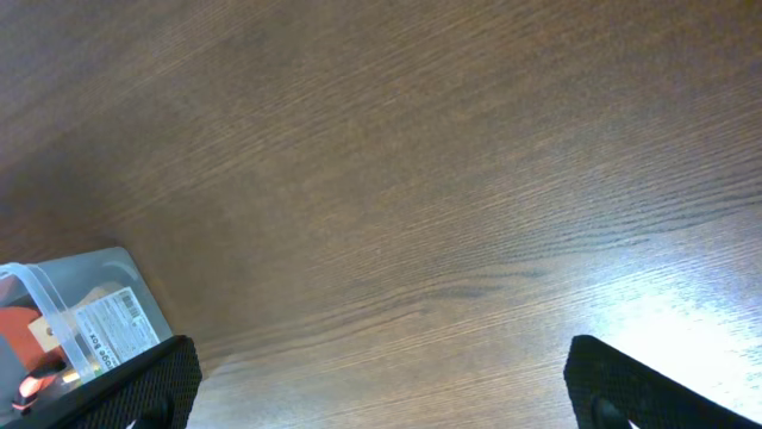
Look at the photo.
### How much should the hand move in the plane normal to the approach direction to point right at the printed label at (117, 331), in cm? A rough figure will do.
left: 22 cm and down: 15 cm

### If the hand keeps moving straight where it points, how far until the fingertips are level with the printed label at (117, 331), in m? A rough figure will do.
about 0.18 m

